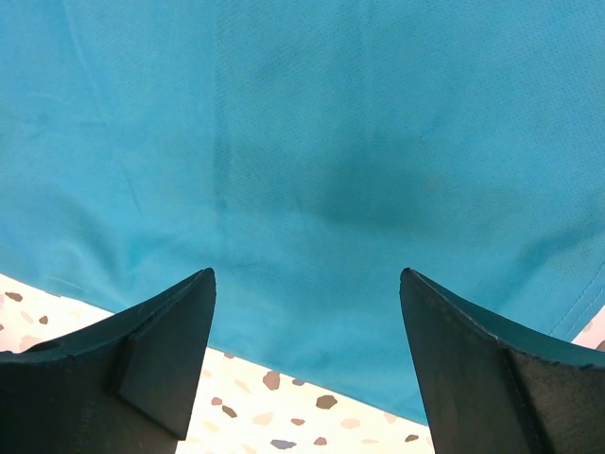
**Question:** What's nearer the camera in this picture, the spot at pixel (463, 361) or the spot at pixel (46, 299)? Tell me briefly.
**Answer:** Looks like the spot at pixel (463, 361).

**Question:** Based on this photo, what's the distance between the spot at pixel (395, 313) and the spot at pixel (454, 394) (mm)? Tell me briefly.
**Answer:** It comes to 116 millimetres.

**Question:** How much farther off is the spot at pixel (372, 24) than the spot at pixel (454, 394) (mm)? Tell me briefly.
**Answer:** Close to 57 millimetres.

